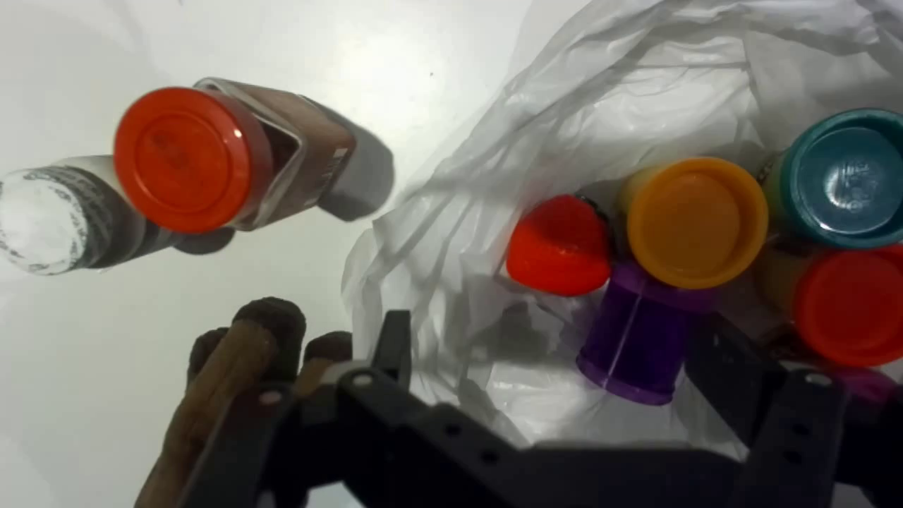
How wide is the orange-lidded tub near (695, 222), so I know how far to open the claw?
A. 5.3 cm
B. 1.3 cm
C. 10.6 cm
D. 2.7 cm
A
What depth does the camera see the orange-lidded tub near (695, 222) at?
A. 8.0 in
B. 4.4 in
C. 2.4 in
A
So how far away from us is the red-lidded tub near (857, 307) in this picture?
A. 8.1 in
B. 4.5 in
A
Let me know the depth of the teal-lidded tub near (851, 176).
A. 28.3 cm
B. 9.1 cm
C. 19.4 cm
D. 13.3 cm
C
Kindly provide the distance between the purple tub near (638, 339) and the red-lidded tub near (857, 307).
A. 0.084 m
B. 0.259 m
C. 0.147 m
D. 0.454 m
A
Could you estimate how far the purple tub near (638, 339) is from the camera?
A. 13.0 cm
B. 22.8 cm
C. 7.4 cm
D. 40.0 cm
B
